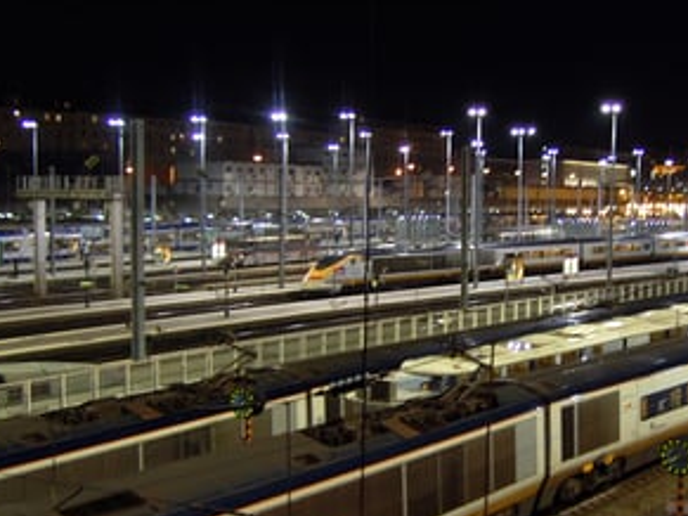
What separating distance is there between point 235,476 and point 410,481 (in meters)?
2.52

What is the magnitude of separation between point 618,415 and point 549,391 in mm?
2130

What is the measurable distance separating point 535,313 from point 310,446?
23.3 meters

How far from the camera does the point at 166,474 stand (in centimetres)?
1191

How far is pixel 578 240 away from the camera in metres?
55.0

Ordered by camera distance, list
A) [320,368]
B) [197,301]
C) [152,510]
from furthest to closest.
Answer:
[197,301] > [320,368] > [152,510]

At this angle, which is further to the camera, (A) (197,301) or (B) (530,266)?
(B) (530,266)

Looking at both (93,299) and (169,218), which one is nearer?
(93,299)

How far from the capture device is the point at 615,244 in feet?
188

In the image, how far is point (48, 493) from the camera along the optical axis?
45.0ft

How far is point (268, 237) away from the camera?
6688 cm

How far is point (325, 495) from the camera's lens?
12117 mm

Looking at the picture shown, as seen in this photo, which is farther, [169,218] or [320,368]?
[169,218]

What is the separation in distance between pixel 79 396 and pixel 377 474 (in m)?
9.23

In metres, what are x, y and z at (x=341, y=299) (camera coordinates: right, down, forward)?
(-0.06, 1.48, 39.36)

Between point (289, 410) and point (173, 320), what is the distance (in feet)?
50.7

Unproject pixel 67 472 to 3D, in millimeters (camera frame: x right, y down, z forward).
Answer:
(-3412, 2668, 14039)

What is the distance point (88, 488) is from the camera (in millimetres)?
11118

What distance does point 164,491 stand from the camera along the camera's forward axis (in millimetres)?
11276

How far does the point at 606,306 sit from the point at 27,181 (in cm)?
2203

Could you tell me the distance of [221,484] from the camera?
11470mm

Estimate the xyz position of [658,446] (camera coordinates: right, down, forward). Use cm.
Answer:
(557, 334, 1901)

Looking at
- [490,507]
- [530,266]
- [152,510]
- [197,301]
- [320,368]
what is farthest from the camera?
[530,266]
